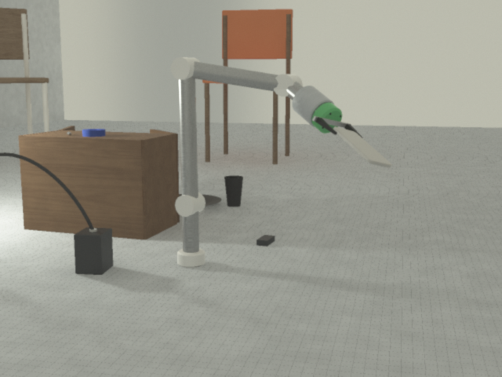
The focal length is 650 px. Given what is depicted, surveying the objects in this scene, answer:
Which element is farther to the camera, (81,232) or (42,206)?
(42,206)

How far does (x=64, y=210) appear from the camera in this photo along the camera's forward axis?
6.439ft

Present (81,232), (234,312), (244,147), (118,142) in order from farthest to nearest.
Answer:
(244,147)
(118,142)
(81,232)
(234,312)

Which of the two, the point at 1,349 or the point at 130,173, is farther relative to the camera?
the point at 130,173

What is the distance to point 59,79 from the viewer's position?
270.81 inches

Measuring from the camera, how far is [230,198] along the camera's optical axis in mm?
2362

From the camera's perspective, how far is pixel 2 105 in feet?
19.45

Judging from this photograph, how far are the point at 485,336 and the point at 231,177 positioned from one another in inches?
53.01

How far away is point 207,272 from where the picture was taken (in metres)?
1.58

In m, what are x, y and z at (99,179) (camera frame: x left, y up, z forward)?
(0.445, 0.026, 1.907)

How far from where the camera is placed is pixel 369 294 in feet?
4.68

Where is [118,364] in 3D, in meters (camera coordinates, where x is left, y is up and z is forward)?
(0.219, -0.291, 1.076)

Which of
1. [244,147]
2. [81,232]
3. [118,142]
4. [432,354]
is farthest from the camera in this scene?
[244,147]

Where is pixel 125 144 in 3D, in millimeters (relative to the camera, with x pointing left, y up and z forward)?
(360, 125, 1862)

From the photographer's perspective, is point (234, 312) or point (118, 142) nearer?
point (234, 312)

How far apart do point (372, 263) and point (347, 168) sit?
5.704 feet

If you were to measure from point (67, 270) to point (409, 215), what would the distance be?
118.3cm

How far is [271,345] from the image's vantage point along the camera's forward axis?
1.16 meters

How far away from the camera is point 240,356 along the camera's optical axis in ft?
3.64

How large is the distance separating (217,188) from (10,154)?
125.2cm

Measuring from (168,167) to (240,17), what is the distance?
80.29 inches

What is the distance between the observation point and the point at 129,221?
1898 mm

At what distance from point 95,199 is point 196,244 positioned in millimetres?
451
